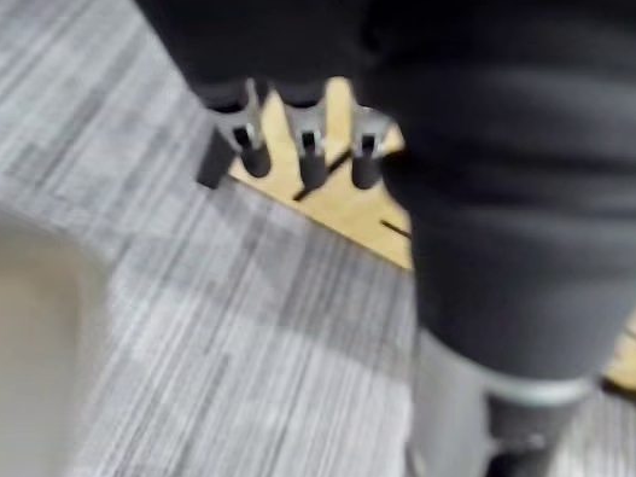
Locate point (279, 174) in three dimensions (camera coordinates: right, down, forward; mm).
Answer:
(-59, -98, 558)

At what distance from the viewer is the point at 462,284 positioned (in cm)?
7.5

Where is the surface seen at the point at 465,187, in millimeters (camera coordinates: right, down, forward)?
(26, -9, 65)

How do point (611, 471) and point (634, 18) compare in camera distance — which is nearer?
point (634, 18)

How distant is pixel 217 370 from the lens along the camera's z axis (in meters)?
0.522

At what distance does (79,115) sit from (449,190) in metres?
0.645

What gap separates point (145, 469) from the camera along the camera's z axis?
1.511 ft

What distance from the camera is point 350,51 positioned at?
7.0 centimetres

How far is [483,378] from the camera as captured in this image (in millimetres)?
83

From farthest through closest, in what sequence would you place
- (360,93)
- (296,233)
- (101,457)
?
(296,233), (101,457), (360,93)

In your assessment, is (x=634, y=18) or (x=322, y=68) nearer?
(x=634, y=18)

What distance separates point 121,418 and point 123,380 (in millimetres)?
45

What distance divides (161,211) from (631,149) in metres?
0.579

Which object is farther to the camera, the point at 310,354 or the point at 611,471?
the point at 611,471

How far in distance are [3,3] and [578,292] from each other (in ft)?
2.690

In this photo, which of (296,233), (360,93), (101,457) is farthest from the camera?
(296,233)

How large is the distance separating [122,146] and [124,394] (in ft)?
1.179

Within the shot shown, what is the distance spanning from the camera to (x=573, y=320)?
71 millimetres

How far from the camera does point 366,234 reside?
640 mm

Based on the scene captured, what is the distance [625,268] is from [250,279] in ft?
1.779

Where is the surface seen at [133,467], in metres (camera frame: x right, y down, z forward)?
(-0.232, 0.288, 0.457)

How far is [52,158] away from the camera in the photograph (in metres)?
0.523

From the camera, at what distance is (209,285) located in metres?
0.552
